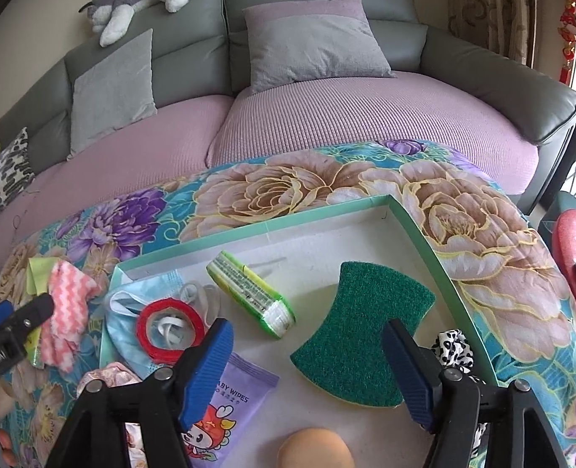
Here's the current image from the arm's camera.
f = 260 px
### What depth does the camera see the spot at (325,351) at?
5.8 inches

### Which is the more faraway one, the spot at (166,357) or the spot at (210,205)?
the spot at (210,205)

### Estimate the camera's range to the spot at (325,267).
8.7 inches

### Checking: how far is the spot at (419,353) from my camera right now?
3.0 inches

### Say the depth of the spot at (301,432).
5.0 inches

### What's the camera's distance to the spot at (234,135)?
18.8 inches

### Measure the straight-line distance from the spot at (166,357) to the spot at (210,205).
7.7 inches

